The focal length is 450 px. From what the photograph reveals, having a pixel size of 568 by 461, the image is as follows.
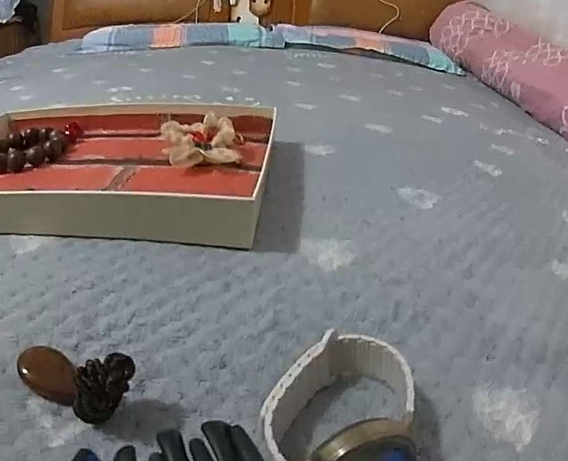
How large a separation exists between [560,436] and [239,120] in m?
0.417

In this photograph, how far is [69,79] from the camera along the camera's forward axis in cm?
89.6

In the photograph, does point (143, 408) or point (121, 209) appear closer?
point (143, 408)

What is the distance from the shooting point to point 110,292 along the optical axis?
0.236 m

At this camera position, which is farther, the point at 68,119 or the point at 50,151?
the point at 68,119

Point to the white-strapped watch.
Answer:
(335, 429)

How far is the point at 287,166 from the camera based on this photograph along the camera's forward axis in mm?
425

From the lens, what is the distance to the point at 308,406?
18.1 cm

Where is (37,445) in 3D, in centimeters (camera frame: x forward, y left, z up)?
(14.6, 9.9, -8.2)

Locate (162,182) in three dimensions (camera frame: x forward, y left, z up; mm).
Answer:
(365, 98, 42)

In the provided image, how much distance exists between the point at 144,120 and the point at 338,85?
1.650ft

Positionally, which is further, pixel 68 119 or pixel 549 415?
pixel 68 119

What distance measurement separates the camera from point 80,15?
65.71 inches

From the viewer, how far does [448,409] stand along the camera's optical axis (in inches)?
7.18

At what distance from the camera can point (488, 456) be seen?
0.159 metres

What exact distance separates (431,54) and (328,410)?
1.523 meters

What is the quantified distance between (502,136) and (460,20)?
107.2 cm

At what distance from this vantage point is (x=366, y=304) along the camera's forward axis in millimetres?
245
